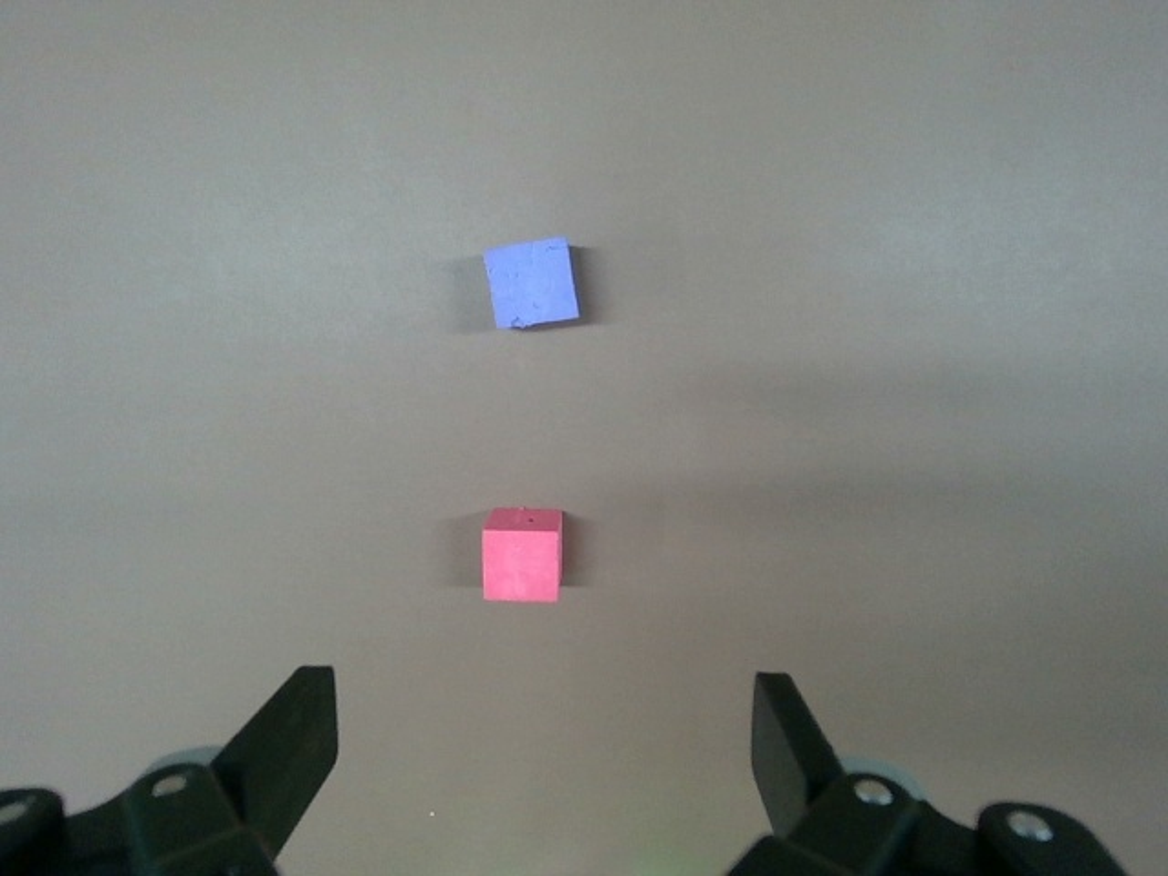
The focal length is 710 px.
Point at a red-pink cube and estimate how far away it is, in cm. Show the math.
Pixel: (524, 557)
Edge pixels: (521, 508), (521, 601)
Apparent size = 601 - 508 = 93 px
Actual size ≈ 7.8 cm
Depth = focal length · actual size / apparent size = 710 · 7.8 / 93 = 59.5 cm
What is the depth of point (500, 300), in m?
0.522
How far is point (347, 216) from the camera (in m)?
0.568
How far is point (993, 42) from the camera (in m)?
0.539
